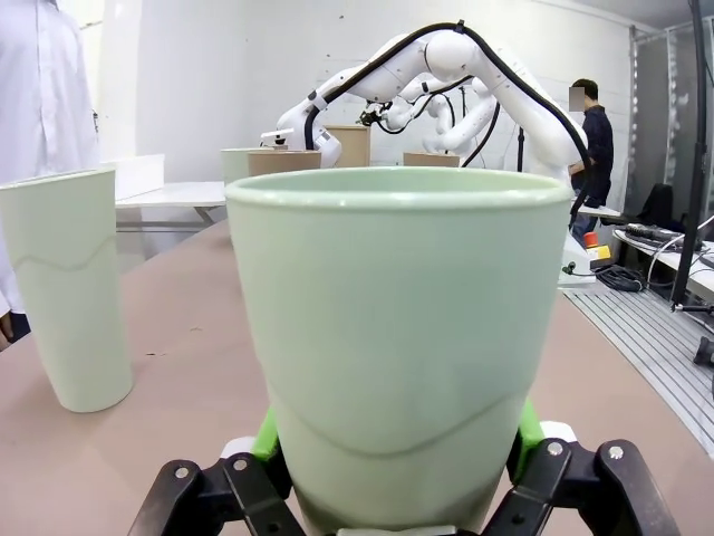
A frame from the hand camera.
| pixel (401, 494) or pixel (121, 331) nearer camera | pixel (401, 494) |
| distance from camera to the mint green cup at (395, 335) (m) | 0.06 |
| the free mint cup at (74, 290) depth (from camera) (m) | 0.20 |
